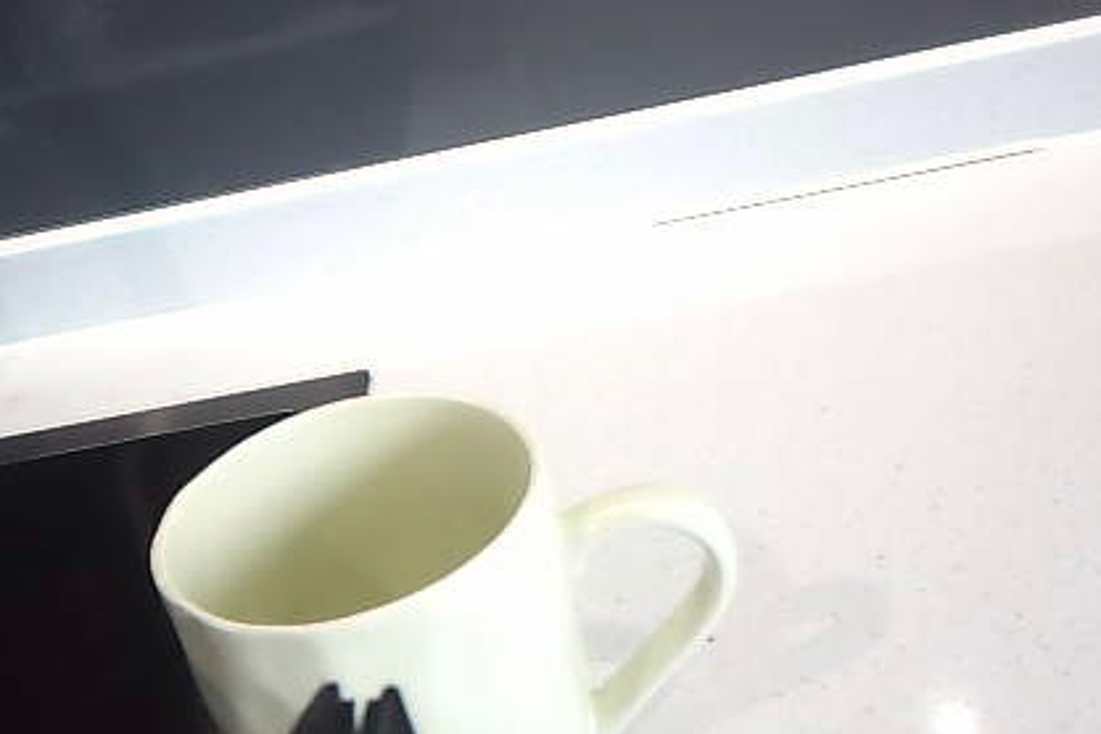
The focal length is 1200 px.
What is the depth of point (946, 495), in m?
0.364
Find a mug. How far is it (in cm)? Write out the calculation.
Location: (376, 545)
Endpoints: (194, 481), (629, 720)
Size in pixels = √((629 − 194)² + (720 − 481)²) = 496 px
Real size ≈ 11.7 cm
Depth = focal length × real size / size in pixels = 1200 × 11.7 / 496 = 28.3 cm
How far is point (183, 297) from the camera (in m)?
0.614
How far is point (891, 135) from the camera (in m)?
0.581
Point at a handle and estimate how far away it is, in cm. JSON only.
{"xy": [677, 510], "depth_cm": 26.3}
